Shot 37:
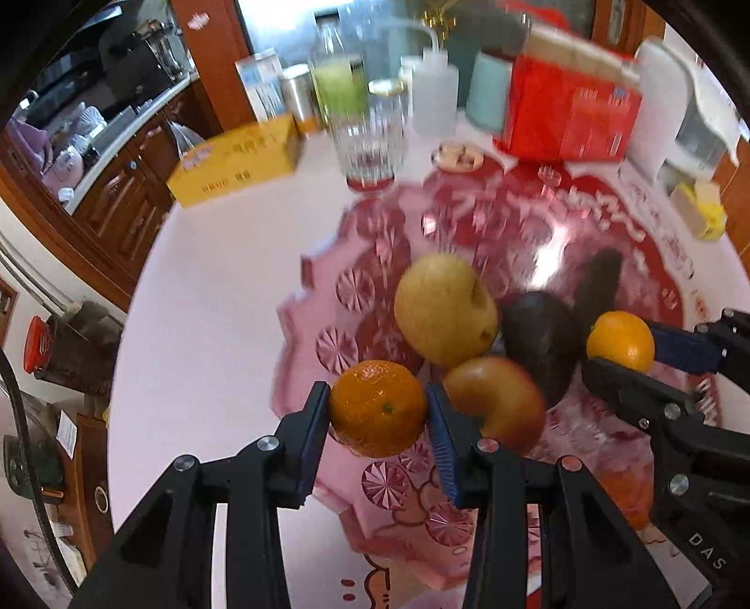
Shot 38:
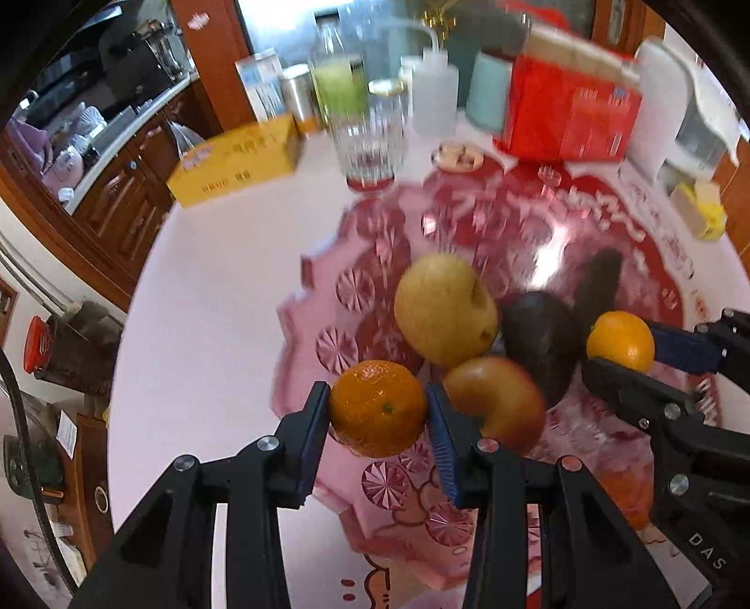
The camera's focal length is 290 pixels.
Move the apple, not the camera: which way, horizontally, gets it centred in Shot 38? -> Left
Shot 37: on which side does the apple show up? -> Right
